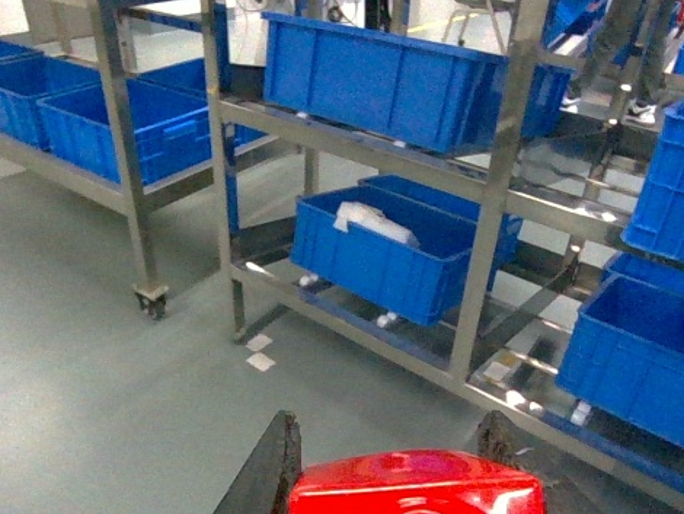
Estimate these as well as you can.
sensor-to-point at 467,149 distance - 1075mm
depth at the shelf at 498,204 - 930mm
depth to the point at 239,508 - 73mm
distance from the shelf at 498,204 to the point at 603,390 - 436mm
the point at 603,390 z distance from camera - 1081mm
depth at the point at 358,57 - 1069mm
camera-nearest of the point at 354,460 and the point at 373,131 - the point at 354,460
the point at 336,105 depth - 1126mm
